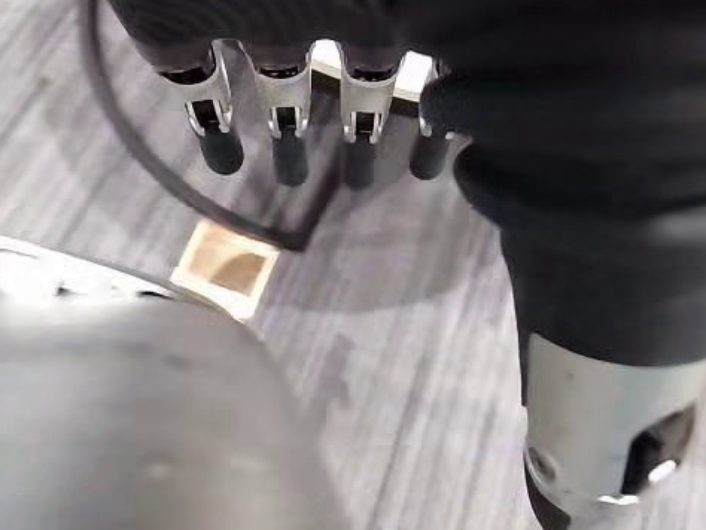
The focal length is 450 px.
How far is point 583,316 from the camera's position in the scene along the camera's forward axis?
6.9cm

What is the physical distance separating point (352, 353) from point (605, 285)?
1.810ft

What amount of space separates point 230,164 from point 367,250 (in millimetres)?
483

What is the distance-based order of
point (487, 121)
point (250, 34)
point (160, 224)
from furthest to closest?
1. point (160, 224)
2. point (250, 34)
3. point (487, 121)

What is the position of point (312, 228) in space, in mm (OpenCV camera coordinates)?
(-58, -51, 638)

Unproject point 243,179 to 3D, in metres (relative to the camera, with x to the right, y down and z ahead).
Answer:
(-0.154, -0.119, 0.635)

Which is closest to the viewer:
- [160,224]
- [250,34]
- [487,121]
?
[487,121]

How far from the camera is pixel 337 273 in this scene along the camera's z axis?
0.630 metres

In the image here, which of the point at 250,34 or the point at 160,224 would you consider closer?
the point at 250,34

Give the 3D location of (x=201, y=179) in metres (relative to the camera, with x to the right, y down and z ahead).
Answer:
(-0.208, -0.117, 0.621)

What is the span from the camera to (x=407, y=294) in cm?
65.0

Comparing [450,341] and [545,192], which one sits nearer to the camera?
[545,192]

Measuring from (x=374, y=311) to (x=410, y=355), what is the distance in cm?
7.8

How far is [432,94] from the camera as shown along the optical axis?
2.75 inches

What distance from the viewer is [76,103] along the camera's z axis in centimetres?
59.2

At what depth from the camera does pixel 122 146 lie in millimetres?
597

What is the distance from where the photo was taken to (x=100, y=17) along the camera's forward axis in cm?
64.4

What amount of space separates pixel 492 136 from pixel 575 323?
0.032m

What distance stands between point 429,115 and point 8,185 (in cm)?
62.2

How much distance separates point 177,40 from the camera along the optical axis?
97mm

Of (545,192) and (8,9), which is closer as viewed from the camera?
(545,192)

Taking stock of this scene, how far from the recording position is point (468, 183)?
7.4 cm

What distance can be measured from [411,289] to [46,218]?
0.475 metres
